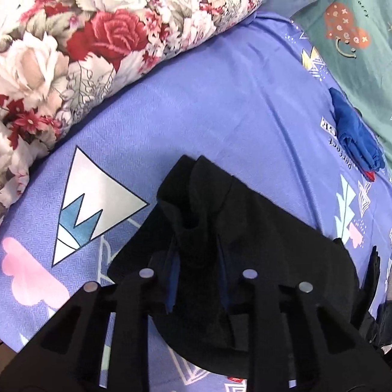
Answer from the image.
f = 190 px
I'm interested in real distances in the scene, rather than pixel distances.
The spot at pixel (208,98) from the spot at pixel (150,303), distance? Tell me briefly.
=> Just about 244 mm.
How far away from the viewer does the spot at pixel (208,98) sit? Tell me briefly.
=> Somewhere near 229 mm.
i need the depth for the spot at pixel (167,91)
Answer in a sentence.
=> The depth is 204 mm.
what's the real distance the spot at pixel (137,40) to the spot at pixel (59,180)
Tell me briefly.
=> Best guess: 152 mm.
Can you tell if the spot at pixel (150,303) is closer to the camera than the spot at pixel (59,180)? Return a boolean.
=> True
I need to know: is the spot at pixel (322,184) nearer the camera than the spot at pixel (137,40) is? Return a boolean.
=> False
